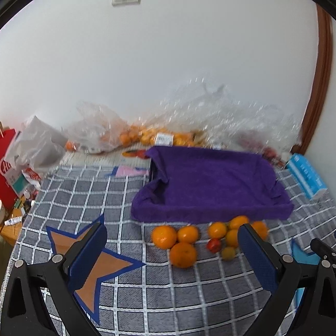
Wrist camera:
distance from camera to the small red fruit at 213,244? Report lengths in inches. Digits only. 9.0
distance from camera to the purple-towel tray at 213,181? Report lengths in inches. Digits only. 14.7
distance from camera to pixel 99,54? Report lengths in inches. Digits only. 14.7
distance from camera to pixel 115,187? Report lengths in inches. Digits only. 13.3
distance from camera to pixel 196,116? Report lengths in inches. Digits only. 18.3
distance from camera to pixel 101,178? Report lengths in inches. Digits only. 14.0
